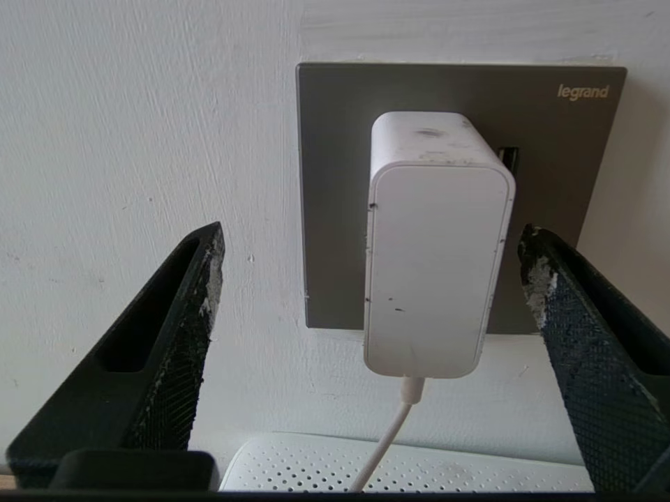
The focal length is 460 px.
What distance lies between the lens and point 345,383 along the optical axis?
0.629ft

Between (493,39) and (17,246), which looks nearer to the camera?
(493,39)

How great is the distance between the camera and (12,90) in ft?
0.472

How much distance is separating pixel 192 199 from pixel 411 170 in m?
0.092

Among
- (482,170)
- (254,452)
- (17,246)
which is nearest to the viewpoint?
(482,170)

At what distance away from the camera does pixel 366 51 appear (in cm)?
12.9

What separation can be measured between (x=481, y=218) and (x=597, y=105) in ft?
0.198

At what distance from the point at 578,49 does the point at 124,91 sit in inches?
5.25

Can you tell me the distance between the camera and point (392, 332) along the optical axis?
112mm

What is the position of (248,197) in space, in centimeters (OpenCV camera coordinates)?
(-3.0, -1.8, 15.4)

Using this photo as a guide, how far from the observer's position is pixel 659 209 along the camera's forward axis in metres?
0.144

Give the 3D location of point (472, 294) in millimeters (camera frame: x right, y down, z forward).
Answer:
(32, 10, 104)

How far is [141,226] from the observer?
16.4 cm

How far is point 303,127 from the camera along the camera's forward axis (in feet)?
0.437

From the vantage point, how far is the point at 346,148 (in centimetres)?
13.5

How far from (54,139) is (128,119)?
0.094 ft

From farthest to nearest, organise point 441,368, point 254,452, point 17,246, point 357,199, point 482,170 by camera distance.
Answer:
1. point 254,452
2. point 17,246
3. point 357,199
4. point 441,368
5. point 482,170

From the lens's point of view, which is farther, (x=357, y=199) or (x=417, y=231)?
(x=357, y=199)

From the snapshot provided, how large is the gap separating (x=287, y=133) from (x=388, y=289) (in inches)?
2.56

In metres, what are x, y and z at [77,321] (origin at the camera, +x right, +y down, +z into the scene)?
(-0.108, 0.030, 0.188)

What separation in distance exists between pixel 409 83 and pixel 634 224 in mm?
89

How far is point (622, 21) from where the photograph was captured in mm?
120

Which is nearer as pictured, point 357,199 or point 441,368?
point 441,368
